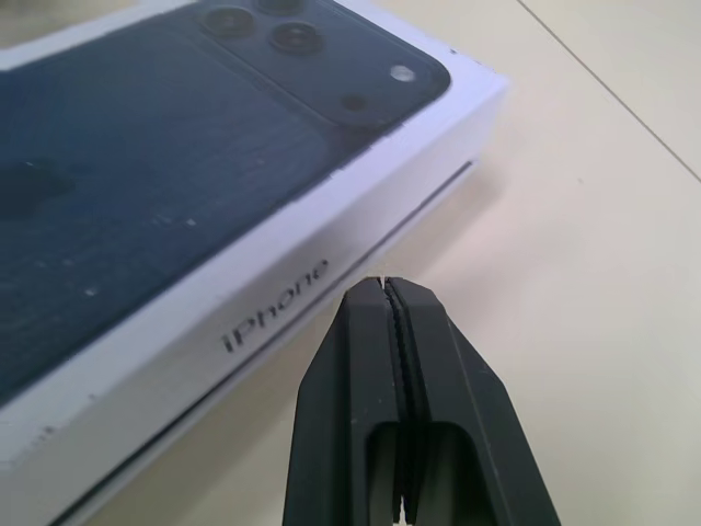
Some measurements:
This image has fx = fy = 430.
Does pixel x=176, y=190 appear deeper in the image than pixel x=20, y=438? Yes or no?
yes

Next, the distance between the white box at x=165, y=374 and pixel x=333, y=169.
Roughly 58 mm in a straight line.

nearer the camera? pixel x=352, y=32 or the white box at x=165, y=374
The white box at x=165, y=374, by the look of it.

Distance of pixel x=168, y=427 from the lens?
Estimated at 96 mm.

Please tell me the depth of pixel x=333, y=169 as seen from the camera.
Its depth is about 103 mm.

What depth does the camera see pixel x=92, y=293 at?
I'd estimate 79 mm.

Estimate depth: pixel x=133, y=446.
Somewhere near 90 mm.

